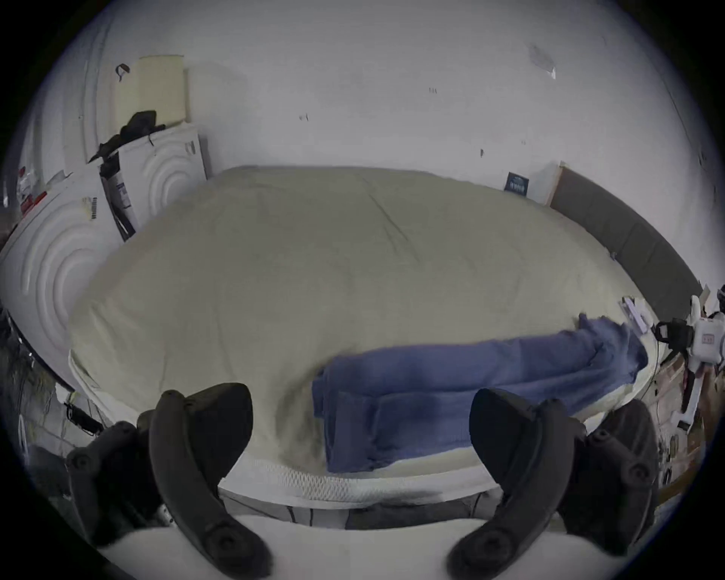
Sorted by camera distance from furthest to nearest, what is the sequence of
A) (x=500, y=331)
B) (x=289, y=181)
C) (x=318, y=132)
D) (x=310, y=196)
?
(x=318, y=132) > (x=289, y=181) > (x=310, y=196) > (x=500, y=331)

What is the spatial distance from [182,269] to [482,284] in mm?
564

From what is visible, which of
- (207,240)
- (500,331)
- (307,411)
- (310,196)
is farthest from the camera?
(310,196)

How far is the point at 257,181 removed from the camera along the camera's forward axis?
692 mm

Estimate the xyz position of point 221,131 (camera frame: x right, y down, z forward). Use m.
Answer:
(-0.806, -0.907, 0.815)

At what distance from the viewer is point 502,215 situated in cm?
62.9

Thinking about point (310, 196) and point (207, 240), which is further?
point (310, 196)

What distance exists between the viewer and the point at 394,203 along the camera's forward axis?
1.843 feet

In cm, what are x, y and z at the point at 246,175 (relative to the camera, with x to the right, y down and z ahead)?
(-51.3, -51.3, 76.9)

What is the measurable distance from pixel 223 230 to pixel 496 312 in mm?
581

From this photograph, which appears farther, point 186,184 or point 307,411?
point 186,184

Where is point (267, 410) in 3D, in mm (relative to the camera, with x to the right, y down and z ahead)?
(-98, 123, 185)

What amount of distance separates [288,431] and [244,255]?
1.024 feet

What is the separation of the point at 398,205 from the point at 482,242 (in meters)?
0.24

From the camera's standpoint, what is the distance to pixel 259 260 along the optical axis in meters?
0.35

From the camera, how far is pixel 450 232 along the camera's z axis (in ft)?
1.53

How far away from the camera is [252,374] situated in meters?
0.21

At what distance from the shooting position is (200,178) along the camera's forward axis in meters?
0.85

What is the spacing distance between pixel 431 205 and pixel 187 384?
0.69 meters

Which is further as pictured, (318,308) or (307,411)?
(318,308)

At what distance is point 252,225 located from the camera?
1.428ft

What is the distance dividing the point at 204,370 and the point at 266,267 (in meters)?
0.20

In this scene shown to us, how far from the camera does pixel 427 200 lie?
61.9 cm
